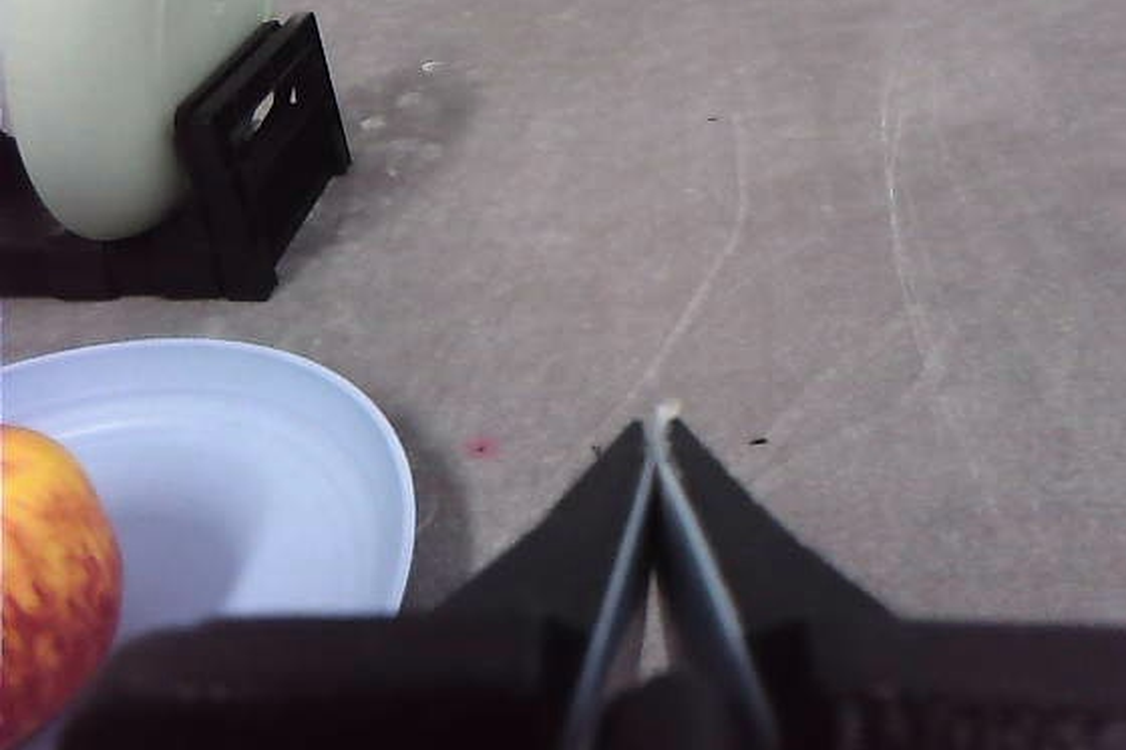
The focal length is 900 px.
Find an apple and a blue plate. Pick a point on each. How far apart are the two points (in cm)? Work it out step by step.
Apple: pixel (47, 561), depth ≈ 19.2 cm
Blue plate: pixel (240, 449), depth ≈ 28.7 cm
Difference across the image ≈ 0.6 cm
Depth difference = 28.7 - 19.2 = 9.5 cm
Distance = √(difference across the image² + depth difference²) = √(0.6² + 9.5²) = 9.5 cm
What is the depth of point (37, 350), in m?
0.34
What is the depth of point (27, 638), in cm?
18.6
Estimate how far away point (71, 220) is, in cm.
31.5
